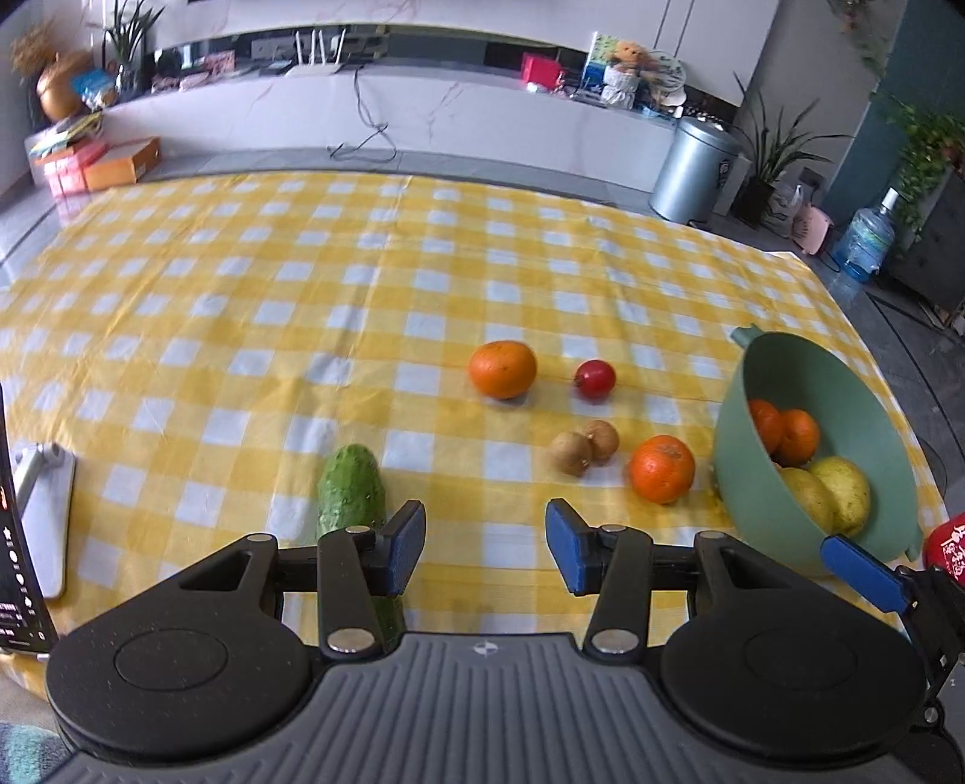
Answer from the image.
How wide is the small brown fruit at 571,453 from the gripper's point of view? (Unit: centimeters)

~2.7 centimeters.

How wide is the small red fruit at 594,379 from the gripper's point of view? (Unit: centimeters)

~3.1 centimeters.

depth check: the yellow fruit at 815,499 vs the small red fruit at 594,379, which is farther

The small red fruit.

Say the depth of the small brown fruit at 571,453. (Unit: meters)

~0.271 meters.

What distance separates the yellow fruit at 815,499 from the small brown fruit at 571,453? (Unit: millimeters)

~167 millimeters.

